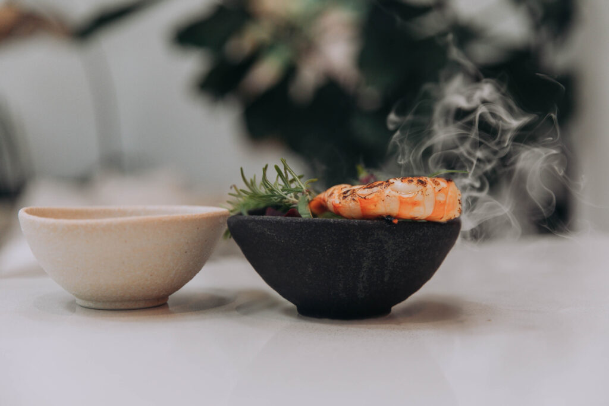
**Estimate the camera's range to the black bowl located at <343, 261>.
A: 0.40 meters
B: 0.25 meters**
A: 0.40 meters

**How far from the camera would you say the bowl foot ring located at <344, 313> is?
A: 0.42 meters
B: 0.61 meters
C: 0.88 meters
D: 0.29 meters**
A: 0.42 meters

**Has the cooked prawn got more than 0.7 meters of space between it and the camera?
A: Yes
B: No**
B: No

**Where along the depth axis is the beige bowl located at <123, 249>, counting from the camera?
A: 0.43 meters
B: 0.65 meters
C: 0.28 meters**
A: 0.43 meters

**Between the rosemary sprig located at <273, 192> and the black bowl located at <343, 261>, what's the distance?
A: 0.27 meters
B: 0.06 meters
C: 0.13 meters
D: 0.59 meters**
B: 0.06 meters

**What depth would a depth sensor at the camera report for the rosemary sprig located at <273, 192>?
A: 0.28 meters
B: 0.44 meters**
B: 0.44 meters

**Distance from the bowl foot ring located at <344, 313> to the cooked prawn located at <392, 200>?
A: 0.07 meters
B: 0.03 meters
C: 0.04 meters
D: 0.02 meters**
A: 0.07 meters

